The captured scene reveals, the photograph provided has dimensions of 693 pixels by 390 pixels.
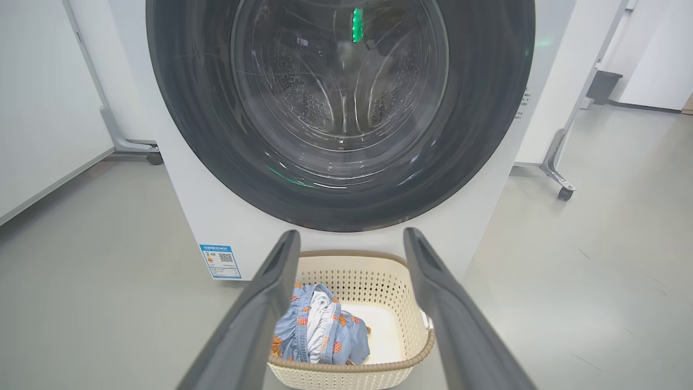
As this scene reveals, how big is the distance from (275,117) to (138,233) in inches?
24.11

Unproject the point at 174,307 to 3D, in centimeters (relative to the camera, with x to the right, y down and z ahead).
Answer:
(-37.3, 21.5, 56.6)

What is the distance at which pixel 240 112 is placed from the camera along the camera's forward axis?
396 millimetres

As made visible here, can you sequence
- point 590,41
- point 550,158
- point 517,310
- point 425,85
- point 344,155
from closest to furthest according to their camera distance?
point 425,85
point 344,155
point 517,310
point 590,41
point 550,158

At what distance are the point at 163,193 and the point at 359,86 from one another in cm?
83.8

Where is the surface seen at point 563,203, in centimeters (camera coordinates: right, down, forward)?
(83.2, -1.8, 100.0)

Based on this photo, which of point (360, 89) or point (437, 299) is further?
point (360, 89)

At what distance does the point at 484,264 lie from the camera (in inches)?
28.46

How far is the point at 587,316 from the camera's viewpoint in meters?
0.59

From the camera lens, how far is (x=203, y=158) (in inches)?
15.84

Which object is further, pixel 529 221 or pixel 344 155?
pixel 529 221

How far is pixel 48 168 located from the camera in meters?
0.78

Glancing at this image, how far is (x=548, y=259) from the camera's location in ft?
2.45

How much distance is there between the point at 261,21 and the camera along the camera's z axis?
34.4cm

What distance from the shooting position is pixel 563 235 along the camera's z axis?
0.84 meters

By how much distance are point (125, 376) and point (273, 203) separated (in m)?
0.41

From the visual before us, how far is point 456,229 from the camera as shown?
512mm

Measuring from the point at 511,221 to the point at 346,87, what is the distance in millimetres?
763

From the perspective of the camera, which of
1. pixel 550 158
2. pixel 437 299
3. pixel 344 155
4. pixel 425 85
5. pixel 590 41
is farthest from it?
pixel 550 158

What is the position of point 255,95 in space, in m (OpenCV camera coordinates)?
(-0.139, -0.171, 0.402)

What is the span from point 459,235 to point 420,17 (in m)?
0.38

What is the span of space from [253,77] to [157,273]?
54.0 centimetres
